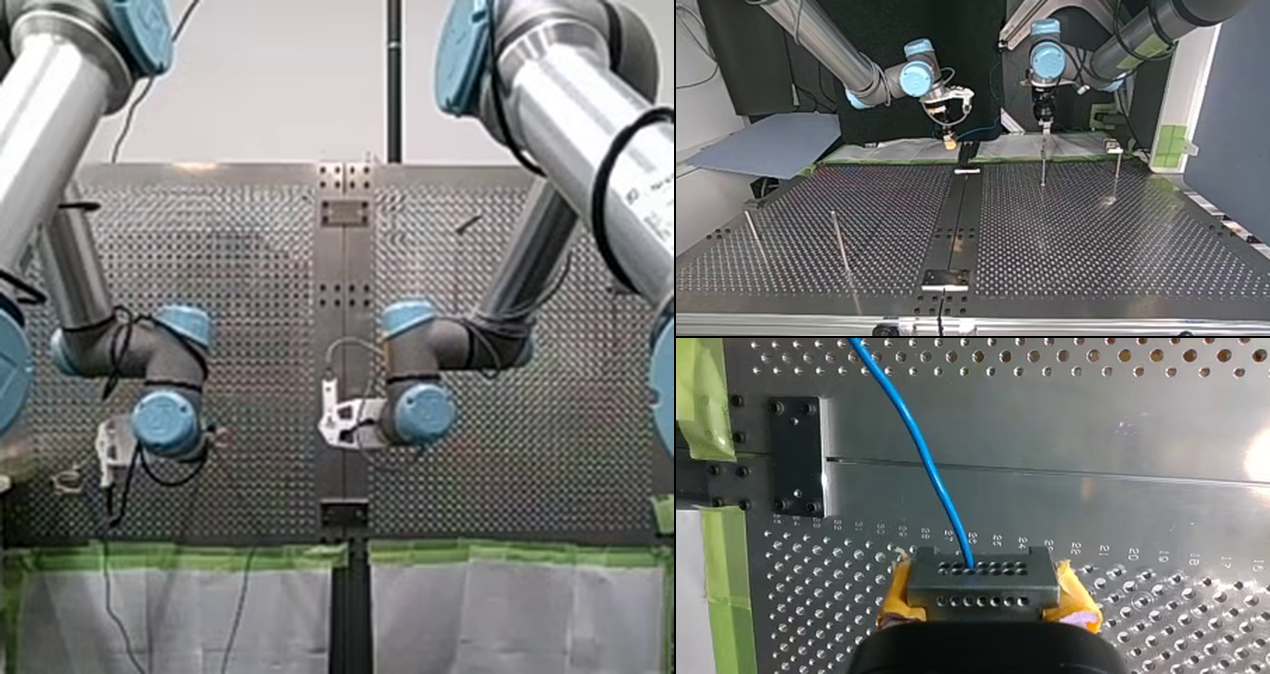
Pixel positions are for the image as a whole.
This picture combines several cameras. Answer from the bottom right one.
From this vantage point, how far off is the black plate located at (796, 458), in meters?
Looks like 0.355 meters.

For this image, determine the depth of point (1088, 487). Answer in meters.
0.304 meters.

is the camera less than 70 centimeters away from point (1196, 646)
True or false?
true

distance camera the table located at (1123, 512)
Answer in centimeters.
It's roughly 30.1 centimeters from the lens.

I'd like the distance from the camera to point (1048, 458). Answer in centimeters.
30.7 centimeters from the camera.

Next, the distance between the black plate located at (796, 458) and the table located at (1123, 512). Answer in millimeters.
Around 266 millimeters, point to point.

